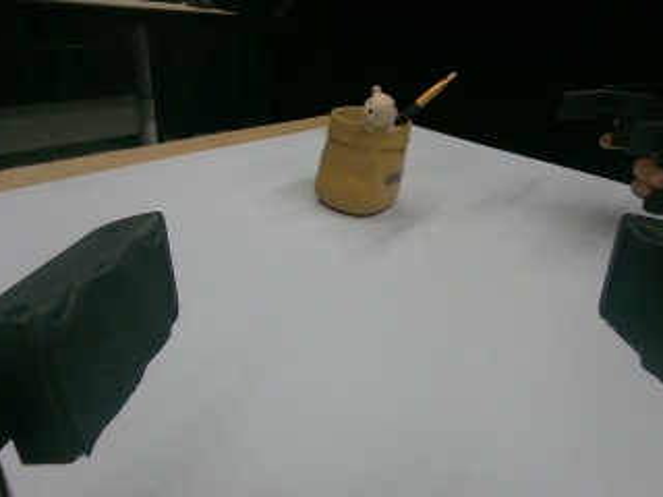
What's the as-the-crow-flies distance from the spot at (651, 433) to the tan sack-shaped holder at (363, 158)?
[A] 14.2cm [B] 26.3cm [C] 4.1cm [D] 7.7cm

[B]

Work out how far the spot at (628, 191) is from the camera's viewpoint.
[A] 54.5cm [B] 33.7cm

[A]

Based on this photo, what's the distance between the spot at (593, 413) and the spot at (280, 158)?
[A] 24.8cm [B] 39.5cm

[B]

